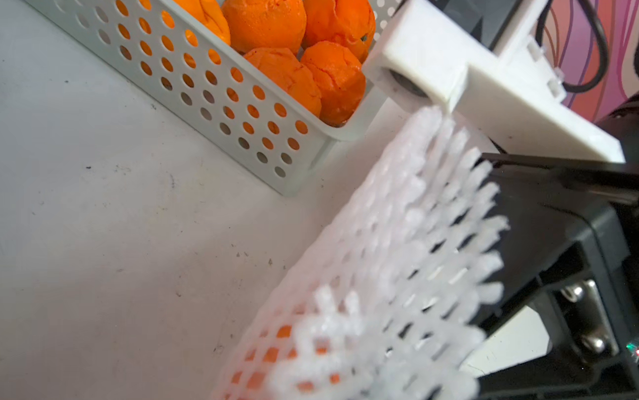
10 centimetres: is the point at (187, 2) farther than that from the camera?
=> Yep.
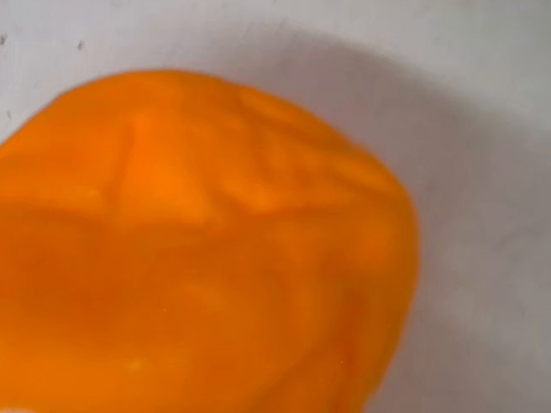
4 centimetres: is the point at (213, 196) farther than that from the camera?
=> Yep.
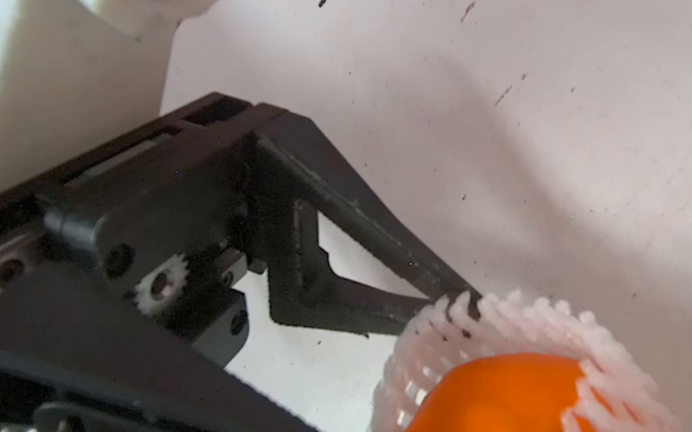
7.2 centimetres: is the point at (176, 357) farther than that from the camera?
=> Yep.
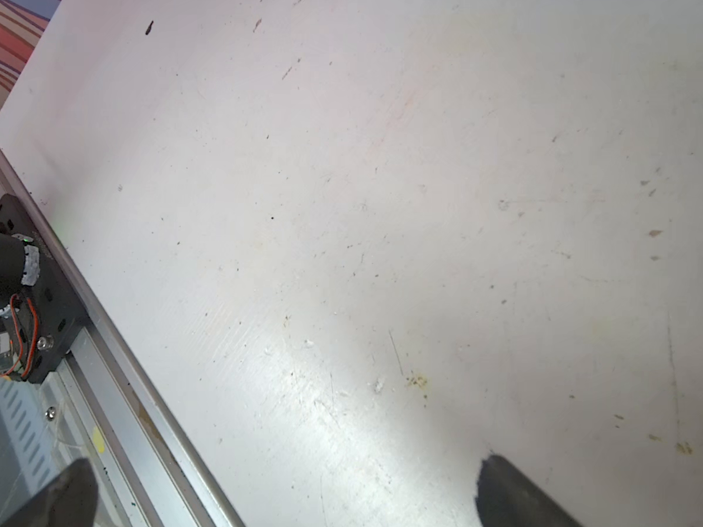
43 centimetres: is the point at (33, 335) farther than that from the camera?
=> Nope.
